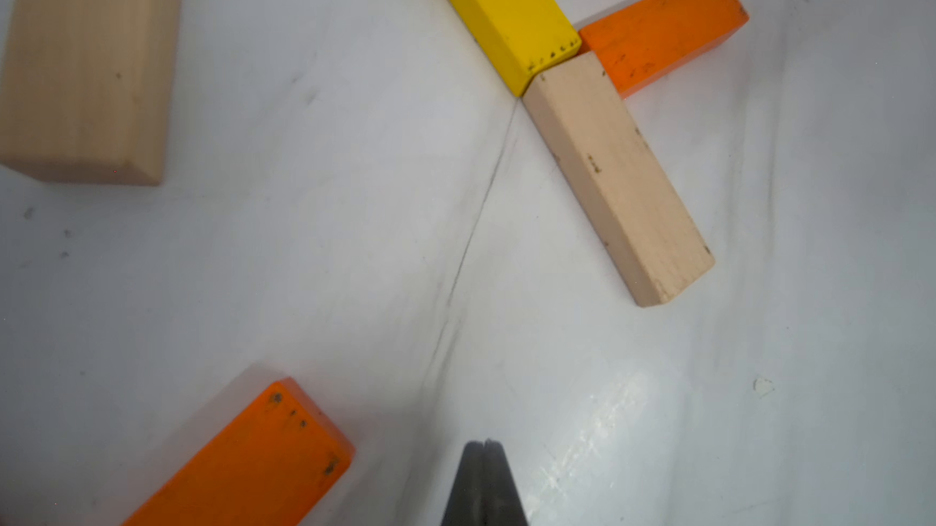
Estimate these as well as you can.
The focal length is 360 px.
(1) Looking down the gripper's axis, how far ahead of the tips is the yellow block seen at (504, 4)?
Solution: 3.7 in.
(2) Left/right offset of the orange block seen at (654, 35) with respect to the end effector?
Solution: About 2.8 in to the right, I think.
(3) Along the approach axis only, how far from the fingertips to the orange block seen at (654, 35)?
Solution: Roughly 4.3 in.
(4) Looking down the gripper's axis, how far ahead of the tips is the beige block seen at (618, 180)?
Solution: 2.5 in along the approach axis.
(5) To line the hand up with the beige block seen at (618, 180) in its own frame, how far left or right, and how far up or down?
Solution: The alignment correction needed for the beige block seen at (618, 180) in the gripper's own frame is 1.9 in to the right and 2.1 in up.
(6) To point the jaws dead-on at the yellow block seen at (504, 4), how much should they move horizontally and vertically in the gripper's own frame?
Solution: It's 0.3 in to the right and 4.2 in up.
